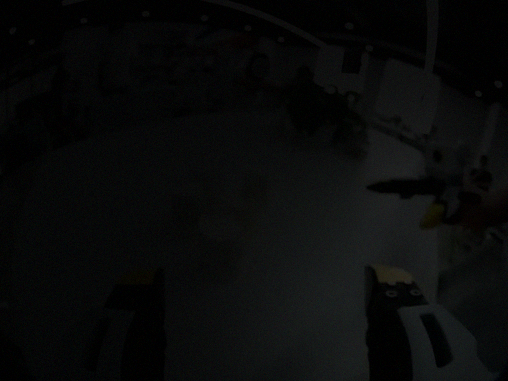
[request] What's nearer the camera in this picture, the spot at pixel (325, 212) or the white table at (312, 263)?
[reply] the white table at (312, 263)
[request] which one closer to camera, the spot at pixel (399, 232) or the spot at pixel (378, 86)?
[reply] the spot at pixel (399, 232)
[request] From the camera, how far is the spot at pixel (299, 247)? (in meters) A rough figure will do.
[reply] 0.31 meters
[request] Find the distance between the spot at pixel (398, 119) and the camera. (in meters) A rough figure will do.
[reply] 3.18 meters
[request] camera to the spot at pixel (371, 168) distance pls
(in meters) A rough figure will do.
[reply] 0.69 meters
